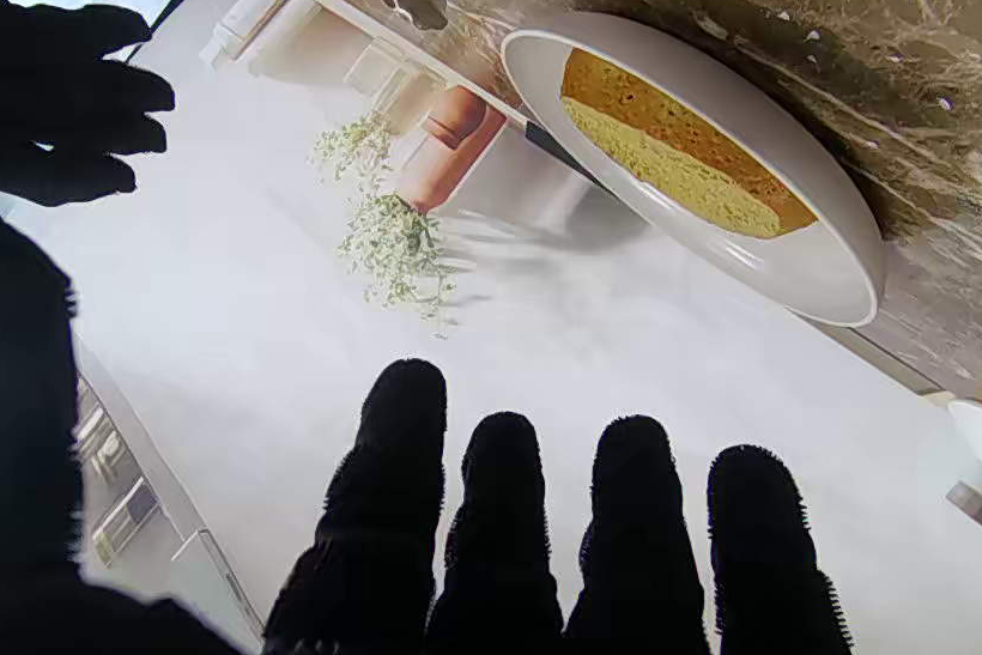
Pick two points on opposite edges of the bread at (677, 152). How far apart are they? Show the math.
Actual size ≈ 14.5 cm
Edge pixels: (563, 80), (797, 228)
Apparent size = √((797 - 563)² + (228 - 80)²) = 277 px
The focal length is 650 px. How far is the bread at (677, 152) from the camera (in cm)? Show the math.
Depth = focal length · actual size / apparent size = 650 · 14.5 / 277 = 34.0 cm
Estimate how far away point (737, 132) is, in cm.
25.8
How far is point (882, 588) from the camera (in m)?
0.556
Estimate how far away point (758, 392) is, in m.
0.629
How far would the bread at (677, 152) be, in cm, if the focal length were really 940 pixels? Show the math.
Depth = focal length · actual size / apparent size = 940 · 14.5 / 277 = 49.2 cm
